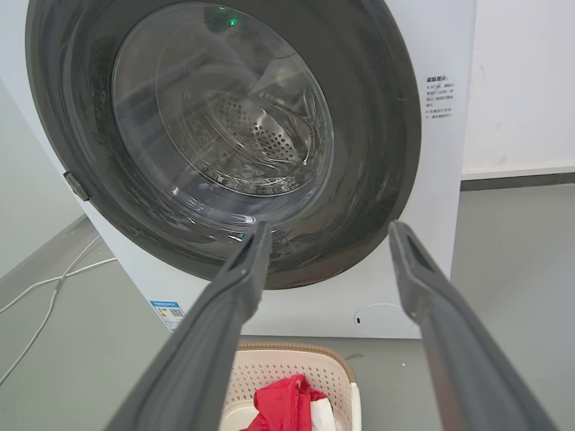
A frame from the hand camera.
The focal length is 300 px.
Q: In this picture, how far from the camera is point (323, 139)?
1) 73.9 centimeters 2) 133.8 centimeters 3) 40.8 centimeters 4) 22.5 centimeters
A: 3) 40.8 centimeters
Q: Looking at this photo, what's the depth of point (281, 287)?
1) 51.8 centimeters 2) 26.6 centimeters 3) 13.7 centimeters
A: 1) 51.8 centimeters
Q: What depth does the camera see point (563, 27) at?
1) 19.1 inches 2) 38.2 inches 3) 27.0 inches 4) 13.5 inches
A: 3) 27.0 inches
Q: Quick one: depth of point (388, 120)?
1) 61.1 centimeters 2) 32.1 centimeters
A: 2) 32.1 centimeters
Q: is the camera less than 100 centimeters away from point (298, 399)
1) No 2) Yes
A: 2) Yes
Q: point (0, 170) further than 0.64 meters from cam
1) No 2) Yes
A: 2) Yes
